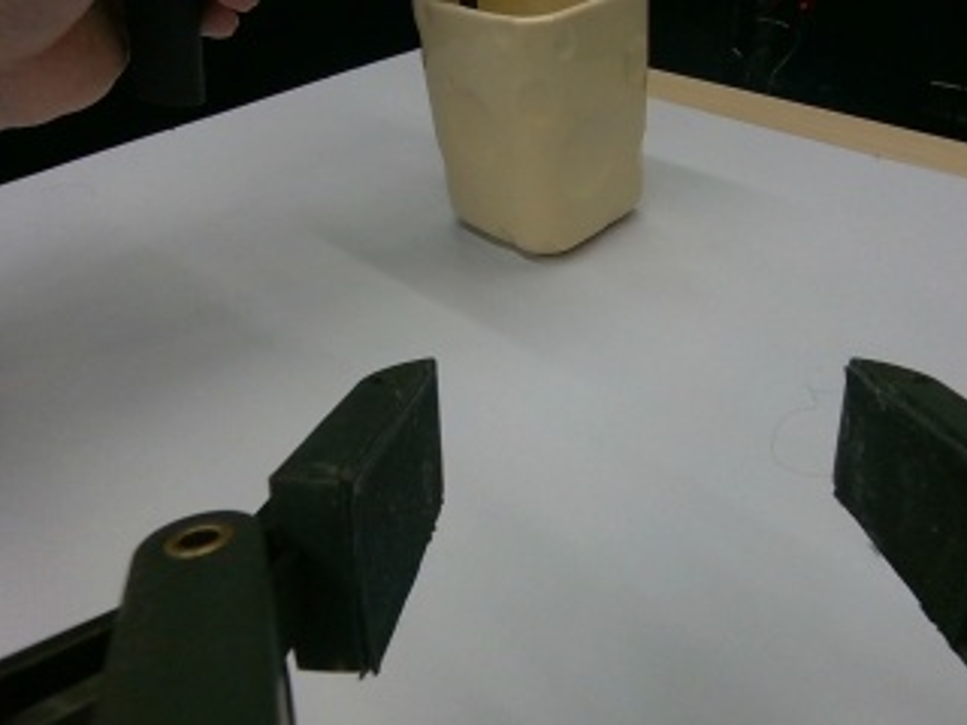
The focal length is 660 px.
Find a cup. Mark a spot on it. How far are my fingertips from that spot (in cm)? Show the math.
Where the fingertips would meet: pixel (636, 400), depth ≈ 11.2 cm
Cup: pixel (536, 64), depth ≈ 25.1 cm
Forward = object depth − fingertip depth = 25.1 − 11.2 = 13.9 cm
Right of the fingertips ≈ -2.7 cm
Down from the fingertips ≈ -12.0 cm
Total distance = √(forward² + right² + down²) = √(13.9² + (-2.7)² + (-12.0)²) = 18.6 cm
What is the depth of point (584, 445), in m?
0.229
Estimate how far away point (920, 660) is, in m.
0.169
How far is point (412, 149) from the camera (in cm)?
42.1
